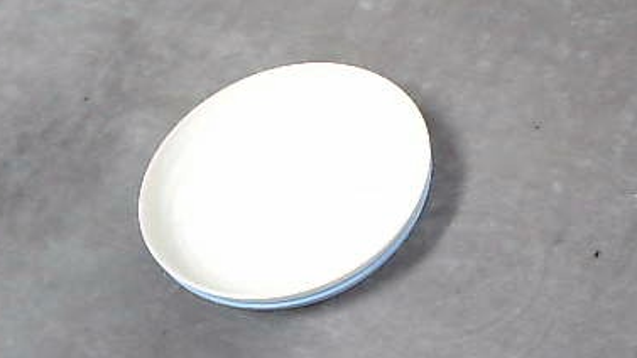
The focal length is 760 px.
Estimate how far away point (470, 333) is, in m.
0.444
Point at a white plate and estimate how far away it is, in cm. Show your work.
Pixel: (281, 193)
Edges: (144, 234), (428, 140)
Span in the image = √((428 − 144)² + (234 − 140)²) = 299 px
Physical span ≈ 19.7 cm
Depth = focal length × physical span ÷ span in the image = 760 × 19.7 ÷ 299 = 50.1 cm
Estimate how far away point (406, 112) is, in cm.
50.7
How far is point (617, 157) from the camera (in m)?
0.490
